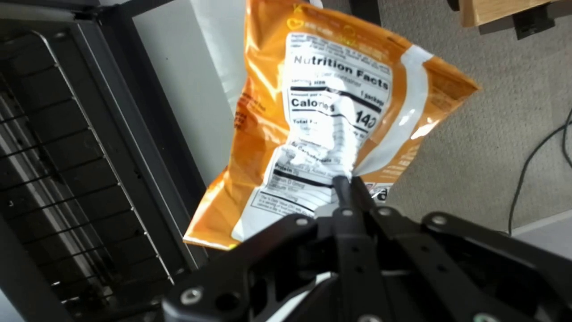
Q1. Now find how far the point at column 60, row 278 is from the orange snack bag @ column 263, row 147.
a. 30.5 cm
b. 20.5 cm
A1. a

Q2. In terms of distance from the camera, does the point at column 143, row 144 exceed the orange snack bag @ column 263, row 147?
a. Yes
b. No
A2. a

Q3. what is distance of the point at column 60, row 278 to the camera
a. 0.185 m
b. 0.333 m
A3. b

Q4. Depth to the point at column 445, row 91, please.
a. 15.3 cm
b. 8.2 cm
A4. a

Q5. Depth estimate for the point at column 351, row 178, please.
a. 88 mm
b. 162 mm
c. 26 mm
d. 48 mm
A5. b

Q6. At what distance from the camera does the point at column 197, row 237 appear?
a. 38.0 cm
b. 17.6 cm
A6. b

